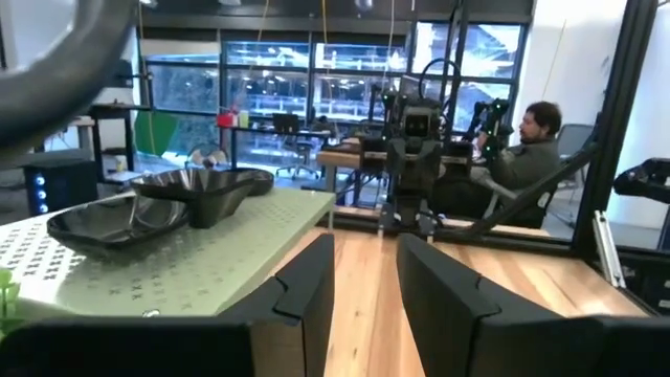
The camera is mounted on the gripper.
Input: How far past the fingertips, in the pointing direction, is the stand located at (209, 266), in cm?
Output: about 10.9 cm
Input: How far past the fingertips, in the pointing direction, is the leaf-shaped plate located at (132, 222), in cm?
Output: about 15.4 cm
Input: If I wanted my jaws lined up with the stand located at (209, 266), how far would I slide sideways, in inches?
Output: 3.9 in to the left
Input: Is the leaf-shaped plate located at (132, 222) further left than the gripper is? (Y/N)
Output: Y
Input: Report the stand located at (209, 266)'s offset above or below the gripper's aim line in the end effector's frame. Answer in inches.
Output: 3.0 in down
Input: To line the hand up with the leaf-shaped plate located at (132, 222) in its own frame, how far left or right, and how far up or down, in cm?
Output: 17.9 cm to the left / 6.3 cm down
